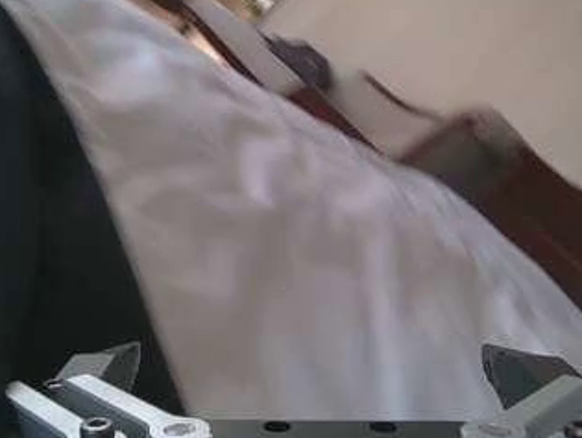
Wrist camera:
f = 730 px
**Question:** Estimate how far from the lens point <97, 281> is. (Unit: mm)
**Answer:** Looks like 288 mm.

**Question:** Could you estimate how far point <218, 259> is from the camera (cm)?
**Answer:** Around 40.7 cm.

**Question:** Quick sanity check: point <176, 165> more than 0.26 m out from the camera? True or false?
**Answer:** true

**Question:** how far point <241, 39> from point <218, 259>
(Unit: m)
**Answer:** I'd say 3.502 m.

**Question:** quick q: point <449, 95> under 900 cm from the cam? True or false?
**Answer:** true

